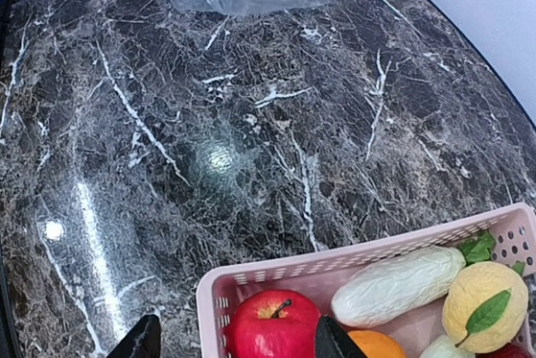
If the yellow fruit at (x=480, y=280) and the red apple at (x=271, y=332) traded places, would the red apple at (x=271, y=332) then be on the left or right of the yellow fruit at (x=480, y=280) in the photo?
Right
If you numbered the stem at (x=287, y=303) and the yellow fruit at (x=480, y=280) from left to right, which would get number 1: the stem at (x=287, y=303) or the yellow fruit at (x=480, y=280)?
The stem
